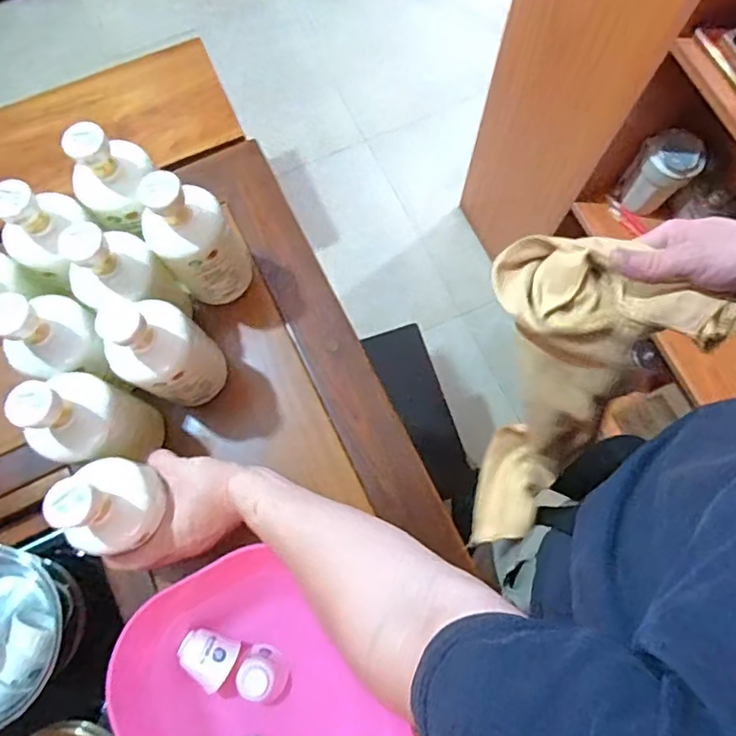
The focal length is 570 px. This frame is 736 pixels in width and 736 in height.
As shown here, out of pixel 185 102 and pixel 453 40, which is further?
pixel 453 40

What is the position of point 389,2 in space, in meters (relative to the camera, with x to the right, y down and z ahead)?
(0.068, -1.155, 1.759)

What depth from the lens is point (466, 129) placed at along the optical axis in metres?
1.697

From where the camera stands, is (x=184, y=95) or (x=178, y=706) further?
(x=184, y=95)

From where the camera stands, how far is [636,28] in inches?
41.21

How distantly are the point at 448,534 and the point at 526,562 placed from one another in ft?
0.294

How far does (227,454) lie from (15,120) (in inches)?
37.89

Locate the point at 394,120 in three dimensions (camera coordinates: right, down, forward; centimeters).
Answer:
(8.1, -75.3, 169.6)

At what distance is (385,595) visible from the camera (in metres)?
0.349

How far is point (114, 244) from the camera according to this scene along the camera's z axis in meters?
0.546

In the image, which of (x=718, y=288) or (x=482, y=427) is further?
(x=482, y=427)

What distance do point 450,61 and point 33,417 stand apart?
172.3 cm

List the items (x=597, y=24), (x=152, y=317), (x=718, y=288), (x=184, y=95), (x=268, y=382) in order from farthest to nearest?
(x=184, y=95), (x=597, y=24), (x=268, y=382), (x=152, y=317), (x=718, y=288)

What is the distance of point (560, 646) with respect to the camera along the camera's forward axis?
0.232 metres

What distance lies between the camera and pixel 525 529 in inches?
23.03

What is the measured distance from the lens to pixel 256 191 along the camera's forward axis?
0.748 metres

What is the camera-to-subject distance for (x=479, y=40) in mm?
1766

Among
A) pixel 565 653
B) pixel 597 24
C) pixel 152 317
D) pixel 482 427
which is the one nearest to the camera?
pixel 565 653

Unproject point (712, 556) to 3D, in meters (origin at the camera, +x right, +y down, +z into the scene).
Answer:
(0.138, 0.075, 0.225)

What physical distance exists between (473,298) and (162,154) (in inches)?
32.43

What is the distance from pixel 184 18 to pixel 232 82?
0.258 metres

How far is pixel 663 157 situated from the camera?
87.4 cm

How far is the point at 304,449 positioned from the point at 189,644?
0.220 m
